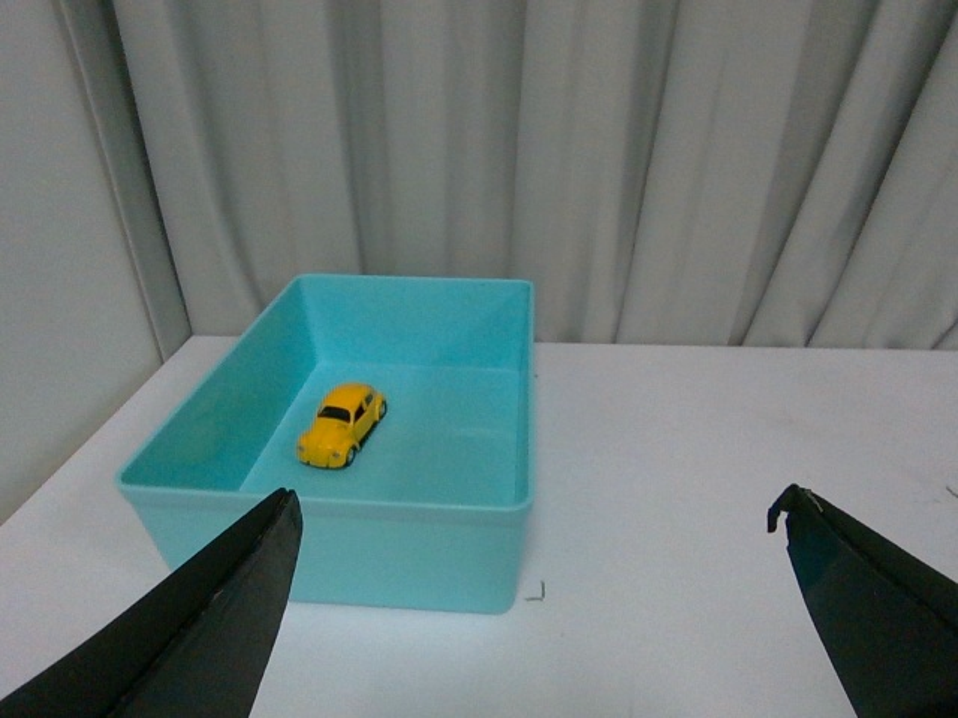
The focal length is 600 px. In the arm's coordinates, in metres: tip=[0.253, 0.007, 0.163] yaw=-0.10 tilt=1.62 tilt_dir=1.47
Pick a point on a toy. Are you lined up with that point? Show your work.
Toy: at (351, 412)
Where the gripper would land if it went straight down: below the picture
Gap right in the picture ≈ -0.107 m
Gap up in the picture ≈ 0.343 m
Picture right, in the arm's axes = (cos(yaw), sin(yaw)) = (cos(-0.10), sin(-0.10)) = (0.995, -0.100)
Picture up, in the arm's axes = (-sin(yaw), cos(yaw)) = (0.100, 0.995)
Move = gap right × picture right + gap up × picture up = -0.107 × (0.995, -0.100) + 0.343 × (0.100, 0.995) = (-0.072, 0.352) m
Goal = tip + move = (0.253, 0.007) + (-0.072, 0.352) = (0.181, 0.359) m
Distance to move = √((-0.072)² + 0.352²) = 0.359 m
Lined up (within 0.02 m)? 0.359 ≥ 0.02, so no
